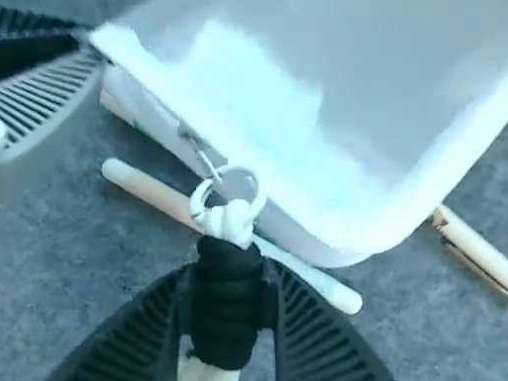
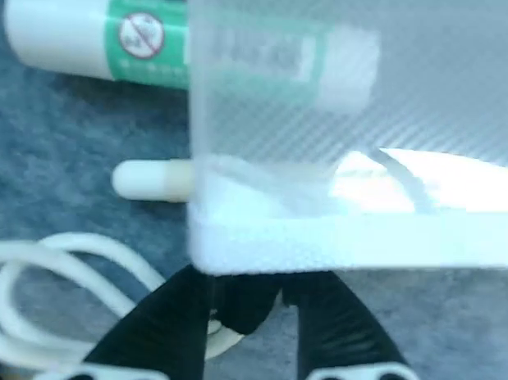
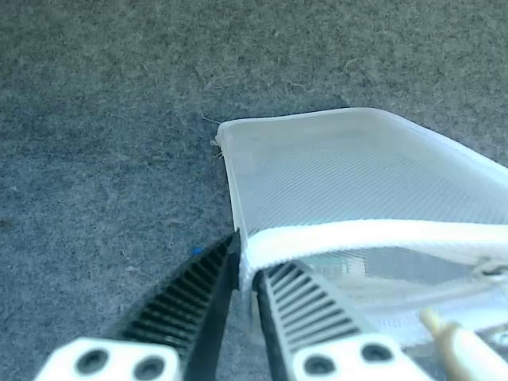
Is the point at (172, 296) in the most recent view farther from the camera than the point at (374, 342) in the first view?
No.
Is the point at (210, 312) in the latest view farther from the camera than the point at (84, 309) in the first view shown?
No.
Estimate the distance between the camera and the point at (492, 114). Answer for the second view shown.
0.09 meters.
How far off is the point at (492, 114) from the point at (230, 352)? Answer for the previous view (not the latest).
0.11 meters.
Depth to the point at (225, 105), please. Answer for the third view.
0.27 meters.
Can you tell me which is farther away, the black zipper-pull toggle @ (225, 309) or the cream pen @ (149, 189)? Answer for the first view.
The cream pen.
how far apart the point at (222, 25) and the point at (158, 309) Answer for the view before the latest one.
0.07 meters.
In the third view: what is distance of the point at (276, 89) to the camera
0.27 meters.
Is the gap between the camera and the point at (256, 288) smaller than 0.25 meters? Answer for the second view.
Yes.
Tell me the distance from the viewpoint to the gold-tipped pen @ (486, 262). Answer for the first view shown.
0.21 meters.
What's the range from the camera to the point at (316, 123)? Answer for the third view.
0.27 meters.
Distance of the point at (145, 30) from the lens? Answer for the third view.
0.27 meters.
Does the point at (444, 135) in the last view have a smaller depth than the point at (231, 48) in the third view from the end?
No.
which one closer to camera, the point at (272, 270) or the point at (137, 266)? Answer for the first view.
The point at (272, 270).
